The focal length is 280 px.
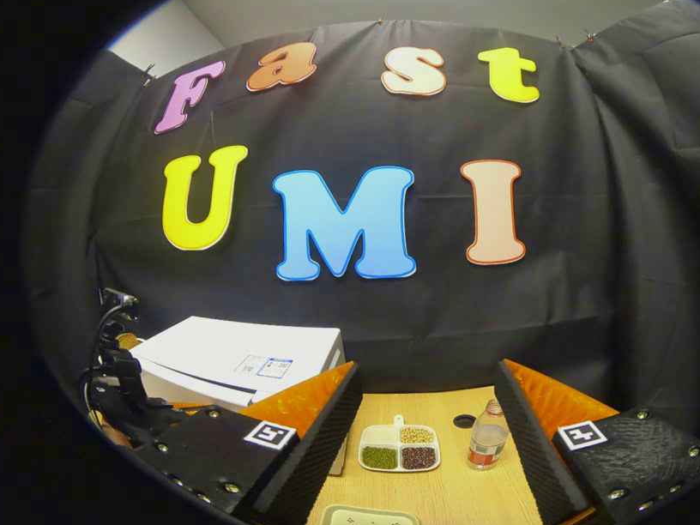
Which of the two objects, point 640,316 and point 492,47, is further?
point 492,47

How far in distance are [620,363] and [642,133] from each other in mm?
781

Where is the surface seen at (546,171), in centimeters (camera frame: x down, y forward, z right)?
(-28.4, 55.4, 51.0)

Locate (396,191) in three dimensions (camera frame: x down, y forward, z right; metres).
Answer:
(-0.188, 0.619, 0.105)

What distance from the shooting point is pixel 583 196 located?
0.530 metres

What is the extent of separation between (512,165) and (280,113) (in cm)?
65.6

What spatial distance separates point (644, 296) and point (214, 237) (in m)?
1.156

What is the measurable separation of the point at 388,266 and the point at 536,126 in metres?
0.618

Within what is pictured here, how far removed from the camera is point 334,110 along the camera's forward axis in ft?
2.053

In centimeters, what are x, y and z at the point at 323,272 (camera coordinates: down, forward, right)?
(2.7, 65.4, -6.3)

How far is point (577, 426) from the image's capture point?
51mm

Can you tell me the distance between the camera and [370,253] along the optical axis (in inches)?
25.05

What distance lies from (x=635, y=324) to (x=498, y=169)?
627mm

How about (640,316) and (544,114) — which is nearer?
(640,316)

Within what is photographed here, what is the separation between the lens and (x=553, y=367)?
1.847 feet

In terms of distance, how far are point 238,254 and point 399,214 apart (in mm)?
425

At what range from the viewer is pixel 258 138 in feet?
2.135

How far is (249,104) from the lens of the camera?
2.131ft

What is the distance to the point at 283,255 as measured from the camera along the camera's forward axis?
663 mm

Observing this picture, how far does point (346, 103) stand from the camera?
0.621 m
